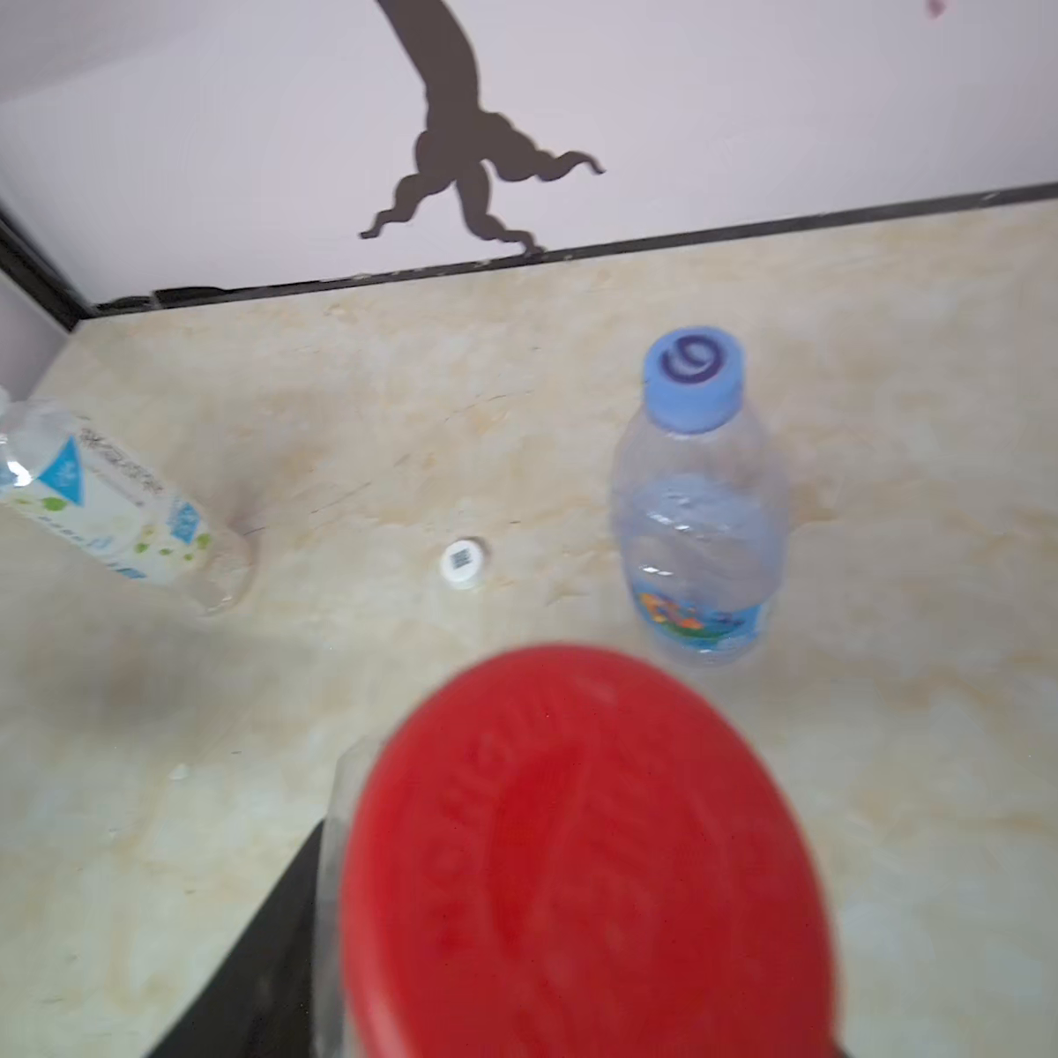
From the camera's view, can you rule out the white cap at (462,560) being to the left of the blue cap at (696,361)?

no

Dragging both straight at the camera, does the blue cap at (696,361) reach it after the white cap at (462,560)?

no

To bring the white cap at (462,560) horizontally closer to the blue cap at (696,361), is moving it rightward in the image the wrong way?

no

